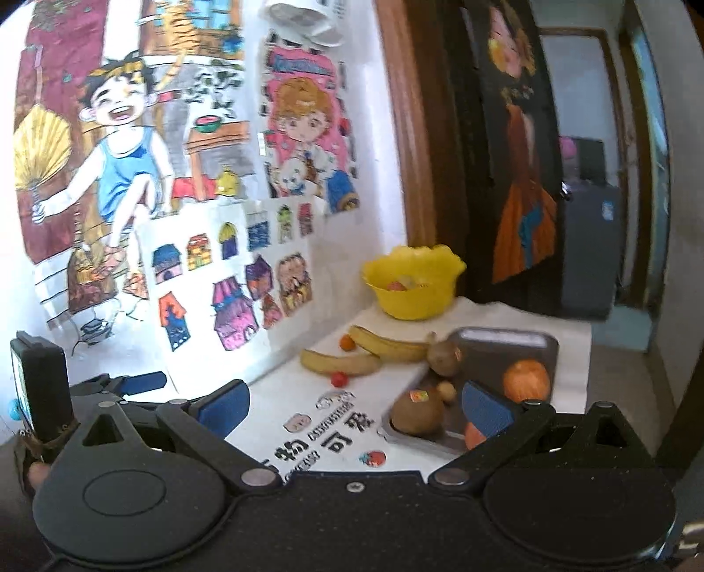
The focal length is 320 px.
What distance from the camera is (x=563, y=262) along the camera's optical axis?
4.655 feet

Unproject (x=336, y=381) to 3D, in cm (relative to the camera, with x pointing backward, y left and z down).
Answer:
(-48.9, 2.9, 11.9)

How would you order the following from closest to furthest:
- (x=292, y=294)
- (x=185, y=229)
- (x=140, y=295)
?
(x=140, y=295) < (x=185, y=229) < (x=292, y=294)

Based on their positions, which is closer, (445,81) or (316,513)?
(316,513)

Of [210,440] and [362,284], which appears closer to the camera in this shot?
[210,440]

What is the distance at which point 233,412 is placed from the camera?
106 mm

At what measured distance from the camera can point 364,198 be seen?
0.723 meters

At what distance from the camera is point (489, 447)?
6.3 cm

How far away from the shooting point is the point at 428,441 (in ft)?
1.153

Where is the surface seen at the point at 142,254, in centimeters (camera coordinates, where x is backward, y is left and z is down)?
(-35.2, 27.0, -6.1)

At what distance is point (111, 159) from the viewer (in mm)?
292

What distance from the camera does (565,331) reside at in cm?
53.4

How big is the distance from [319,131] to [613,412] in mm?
643

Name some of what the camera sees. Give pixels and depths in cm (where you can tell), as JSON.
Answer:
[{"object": "bowl", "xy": [414, 282]}, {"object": "tray", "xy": [506, 348], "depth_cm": 51.5}]

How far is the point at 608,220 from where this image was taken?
142.6 cm

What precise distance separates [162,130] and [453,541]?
1.586ft

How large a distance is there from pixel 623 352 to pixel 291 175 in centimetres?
182.6

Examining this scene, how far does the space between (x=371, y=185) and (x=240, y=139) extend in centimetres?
36.9
